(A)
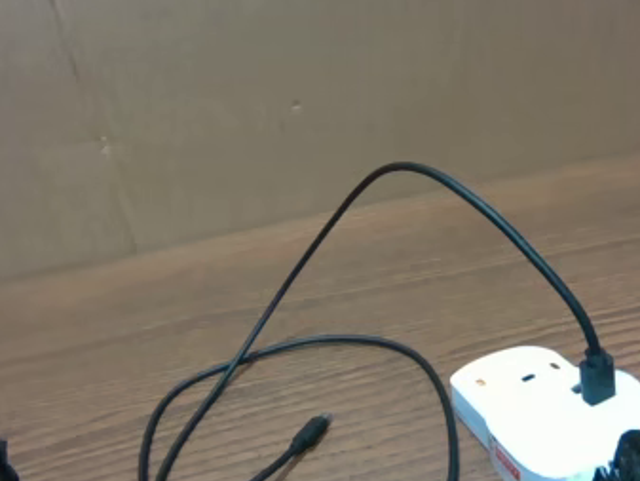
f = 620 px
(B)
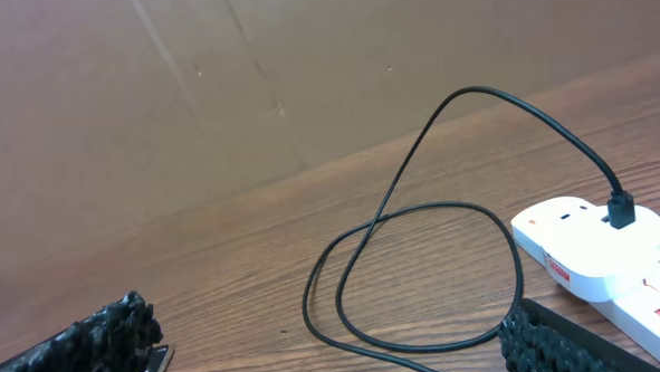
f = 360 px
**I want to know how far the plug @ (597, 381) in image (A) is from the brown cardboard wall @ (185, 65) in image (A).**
45.6 cm.

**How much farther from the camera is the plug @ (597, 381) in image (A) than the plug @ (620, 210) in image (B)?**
3.8 cm.

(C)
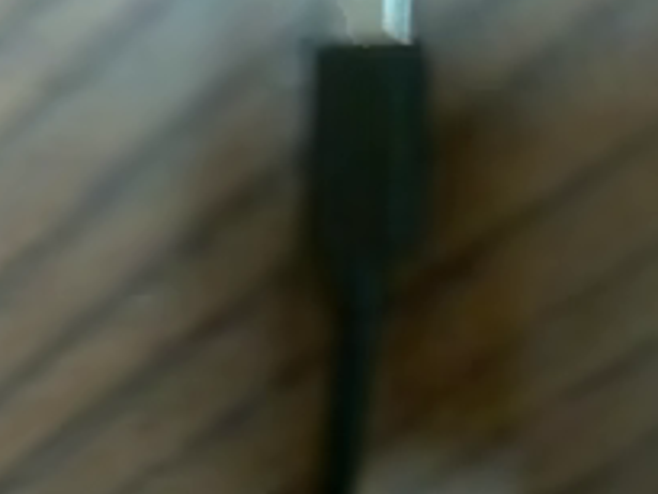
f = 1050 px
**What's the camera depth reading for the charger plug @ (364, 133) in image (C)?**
10.3 cm.

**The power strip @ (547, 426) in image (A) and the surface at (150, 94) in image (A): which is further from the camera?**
The surface at (150, 94) in image (A).

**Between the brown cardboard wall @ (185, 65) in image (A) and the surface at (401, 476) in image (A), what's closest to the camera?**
The surface at (401, 476) in image (A).

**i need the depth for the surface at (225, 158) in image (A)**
61.2 cm.

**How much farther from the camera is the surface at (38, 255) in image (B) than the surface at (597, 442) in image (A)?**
58.8 cm.

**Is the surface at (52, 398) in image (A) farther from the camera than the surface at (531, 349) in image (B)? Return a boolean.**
True

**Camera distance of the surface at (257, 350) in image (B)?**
33.9 cm.

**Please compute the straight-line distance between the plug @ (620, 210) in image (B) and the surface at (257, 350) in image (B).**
30.7 cm.

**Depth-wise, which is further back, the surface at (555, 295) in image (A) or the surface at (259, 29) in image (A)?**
The surface at (259, 29) in image (A).

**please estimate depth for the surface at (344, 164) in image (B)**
60.9 cm.

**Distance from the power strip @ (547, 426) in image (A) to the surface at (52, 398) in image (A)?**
34.3 cm.

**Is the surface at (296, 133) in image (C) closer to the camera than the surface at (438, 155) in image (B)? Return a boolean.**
True

